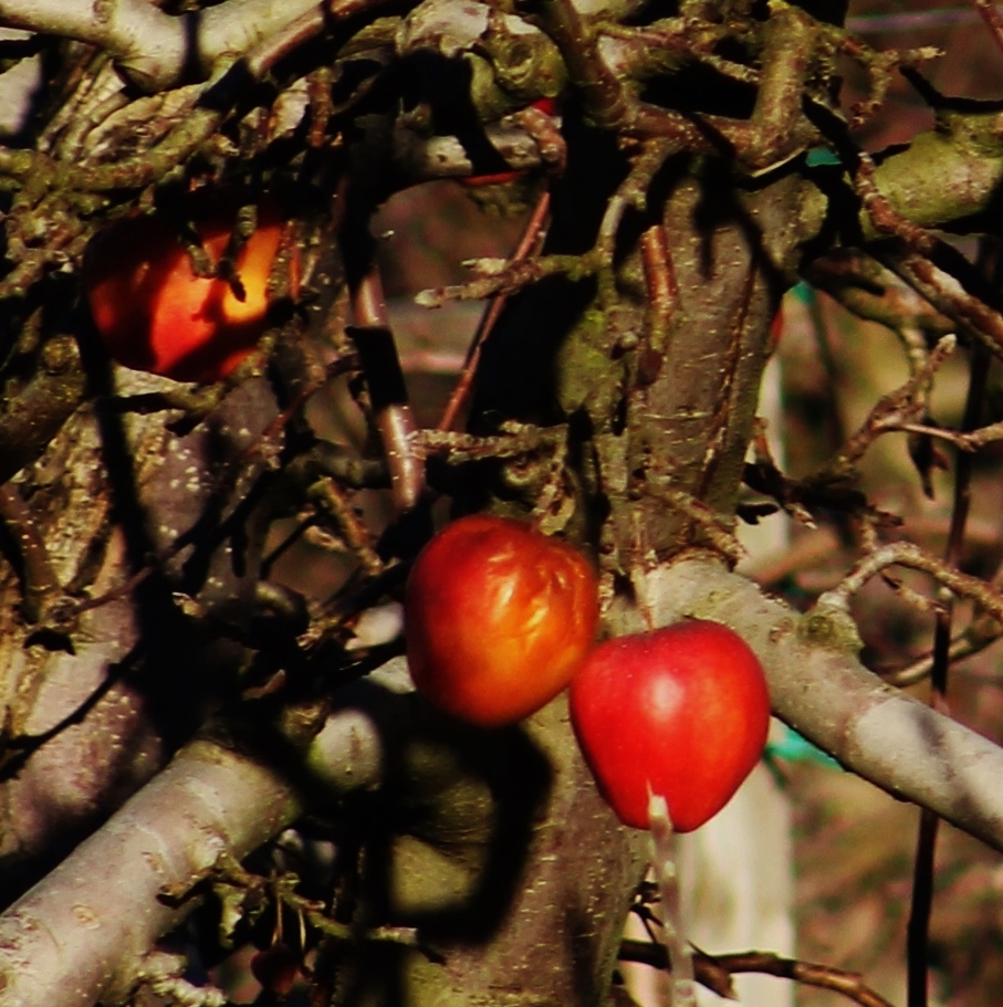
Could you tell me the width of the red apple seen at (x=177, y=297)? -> 6.6 centimeters
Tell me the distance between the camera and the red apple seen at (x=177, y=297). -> 91.0 centimeters
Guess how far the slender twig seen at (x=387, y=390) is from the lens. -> 103.2 centimeters
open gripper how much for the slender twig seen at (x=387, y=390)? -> 1.3 centimeters
